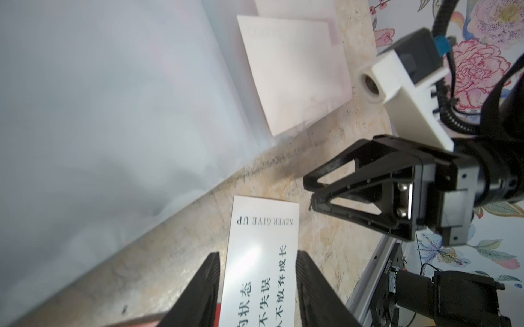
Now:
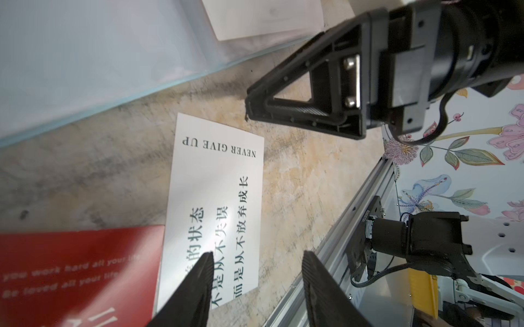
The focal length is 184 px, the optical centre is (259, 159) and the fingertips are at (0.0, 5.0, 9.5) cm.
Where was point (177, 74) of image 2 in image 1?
[237, 165]
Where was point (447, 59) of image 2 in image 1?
[481, 184]
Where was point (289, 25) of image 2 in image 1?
[325, 105]
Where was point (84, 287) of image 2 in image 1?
out of view
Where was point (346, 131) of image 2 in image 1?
[397, 233]
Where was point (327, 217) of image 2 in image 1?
[353, 273]
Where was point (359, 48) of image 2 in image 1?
[412, 179]
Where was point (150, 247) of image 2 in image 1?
out of view
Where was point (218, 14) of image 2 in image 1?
[275, 116]
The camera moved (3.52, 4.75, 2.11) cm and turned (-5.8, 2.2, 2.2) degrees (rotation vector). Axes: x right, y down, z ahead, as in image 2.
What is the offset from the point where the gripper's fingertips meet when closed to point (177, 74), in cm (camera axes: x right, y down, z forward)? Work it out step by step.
Match in image 1: (237, 165)
Lens distortion: small, but non-square pixels can throw off triangulation
Depth: about 14.0 cm
Right of the camera: about -6.2 cm
Down from the camera: about -6.1 cm
Offset = (right, down, depth) - fingertips = (-6.2, -6.1, 14.0) - (0.0, 5.0, 9.5) = (-6.2, -11.1, 4.5) cm
If I closed now, would that point be between the fingertips? no
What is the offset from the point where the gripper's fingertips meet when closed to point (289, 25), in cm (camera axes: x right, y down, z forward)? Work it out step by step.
Match in image 1: (325, 105)
Lens distortion: small
With the camera's turn undone = (325, 105) rotated by (5.8, -2.2, -2.2) degrees = (317, 82)
Parallax in y = 82 - 25 = 57 px
Pixels from centre = 82 - 159 = -77 px
Depth = (focal length * move down - pixels from centre * move ahead) / parallax = (184 * 4.75 - (-77) * 2.11) / 57 = (874 - (-162.47)) / 57 = 1036.47 / 57 = 18.2 cm
Right of the camera: about 3.0 cm
Down from the camera: about -12.5 cm
Offset = (right, down, depth) - fingertips = (3.0, -12.5, 18.2) - (0.0, 5.0, 9.5) = (3.0, -17.5, 8.7) cm
If I closed now, would that point be between the fingertips? no
